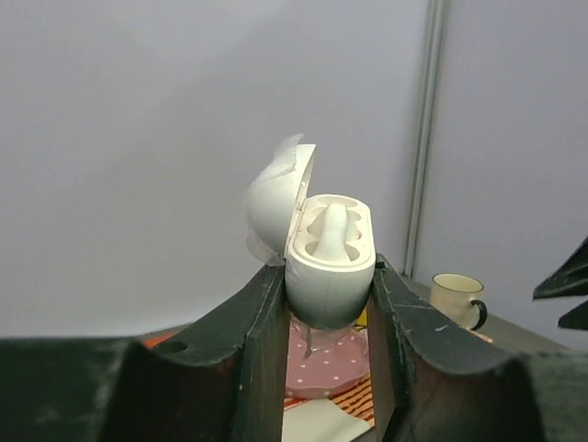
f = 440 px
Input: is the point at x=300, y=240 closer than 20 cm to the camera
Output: yes
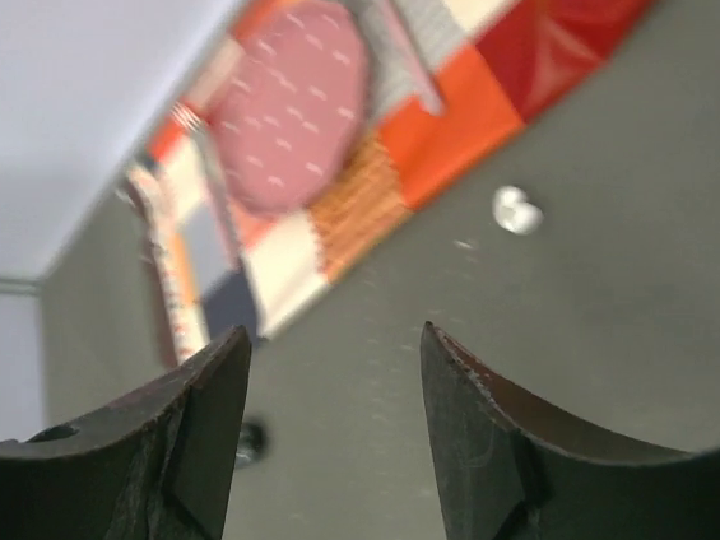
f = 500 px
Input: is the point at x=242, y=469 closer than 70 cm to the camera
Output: yes
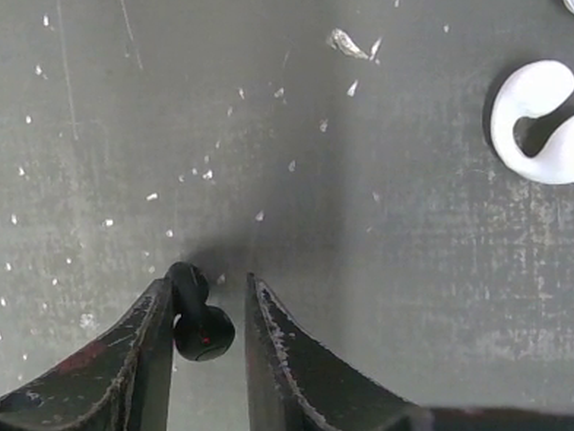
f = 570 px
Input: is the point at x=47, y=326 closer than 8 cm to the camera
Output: no
